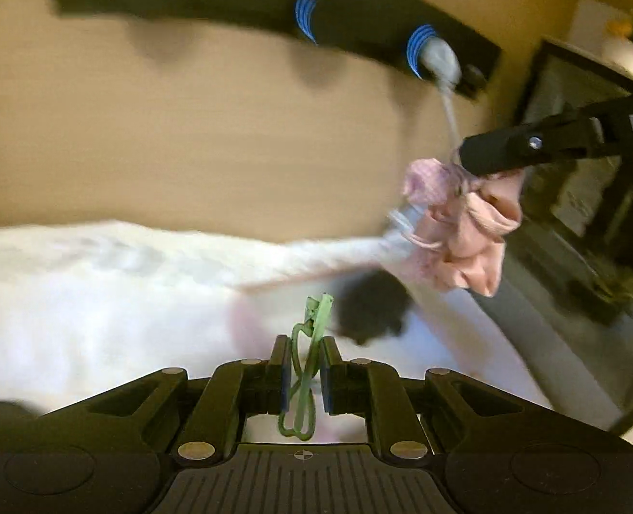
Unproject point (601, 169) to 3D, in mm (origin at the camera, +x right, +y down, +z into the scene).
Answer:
(319, -98, 295)

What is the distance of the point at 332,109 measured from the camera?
0.354 metres

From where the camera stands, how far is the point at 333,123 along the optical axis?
0.366 m

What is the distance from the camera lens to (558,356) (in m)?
0.360

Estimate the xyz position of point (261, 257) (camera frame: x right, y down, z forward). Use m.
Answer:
(-0.062, 0.000, 0.400)

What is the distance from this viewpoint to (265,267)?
1.307ft

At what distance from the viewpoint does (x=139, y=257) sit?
300 mm

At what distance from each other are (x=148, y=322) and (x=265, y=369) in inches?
9.92

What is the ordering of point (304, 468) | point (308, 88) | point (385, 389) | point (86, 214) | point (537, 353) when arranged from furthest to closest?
point (537, 353) → point (308, 88) → point (86, 214) → point (385, 389) → point (304, 468)

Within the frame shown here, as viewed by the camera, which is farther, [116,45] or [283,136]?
[283,136]

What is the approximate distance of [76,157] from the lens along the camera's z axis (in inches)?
10.15

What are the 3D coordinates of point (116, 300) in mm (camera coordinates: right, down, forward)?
(-182, 40, 288)

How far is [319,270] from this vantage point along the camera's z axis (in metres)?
0.411

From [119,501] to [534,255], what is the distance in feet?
1.566

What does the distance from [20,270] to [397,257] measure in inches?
17.50

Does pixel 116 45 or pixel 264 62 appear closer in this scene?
pixel 116 45

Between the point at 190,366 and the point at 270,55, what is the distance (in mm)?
307

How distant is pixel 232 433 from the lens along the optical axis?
67 mm

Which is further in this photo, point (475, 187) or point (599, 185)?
point (599, 185)

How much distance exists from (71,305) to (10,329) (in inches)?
2.65

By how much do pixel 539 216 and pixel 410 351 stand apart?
23.7cm

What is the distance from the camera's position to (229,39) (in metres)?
0.262

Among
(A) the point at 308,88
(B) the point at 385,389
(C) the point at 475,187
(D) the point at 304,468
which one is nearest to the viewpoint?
(D) the point at 304,468
